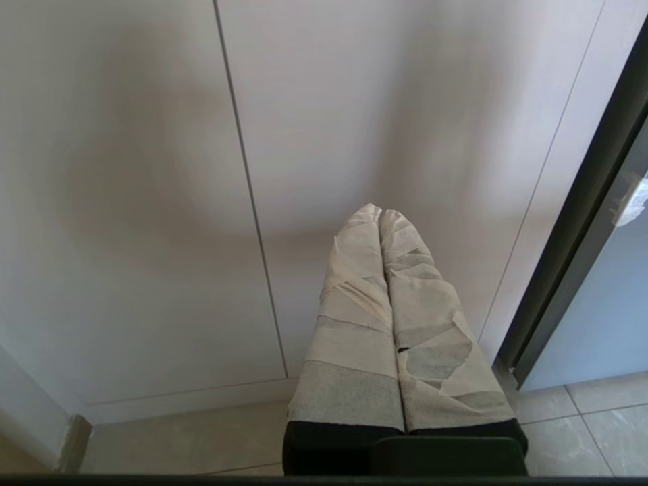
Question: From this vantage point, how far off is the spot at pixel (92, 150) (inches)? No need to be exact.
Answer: 22 in

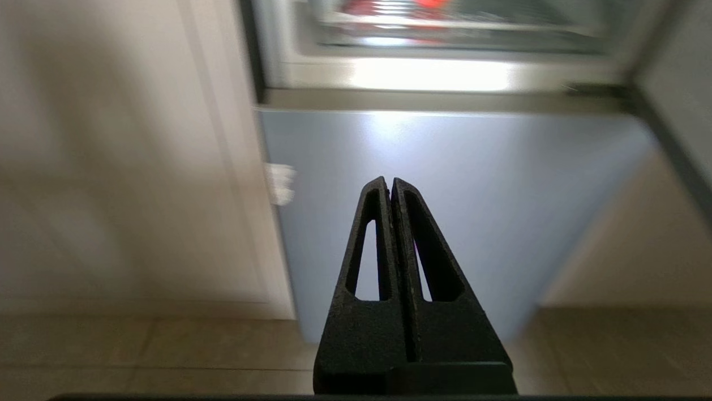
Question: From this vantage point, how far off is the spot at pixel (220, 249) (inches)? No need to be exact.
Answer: 35 in

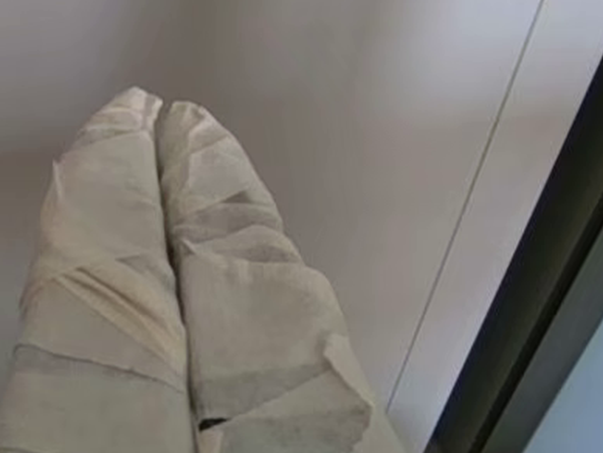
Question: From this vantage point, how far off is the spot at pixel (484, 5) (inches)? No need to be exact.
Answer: 28 in

